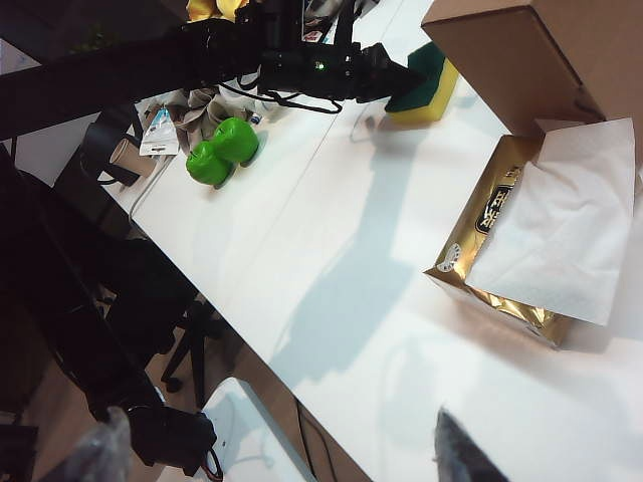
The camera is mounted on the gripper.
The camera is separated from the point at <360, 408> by 42 cm.
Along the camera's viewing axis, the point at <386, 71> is 52 cm out.
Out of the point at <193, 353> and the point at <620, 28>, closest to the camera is the point at <620, 28>.
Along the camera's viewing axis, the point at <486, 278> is 32 cm out.
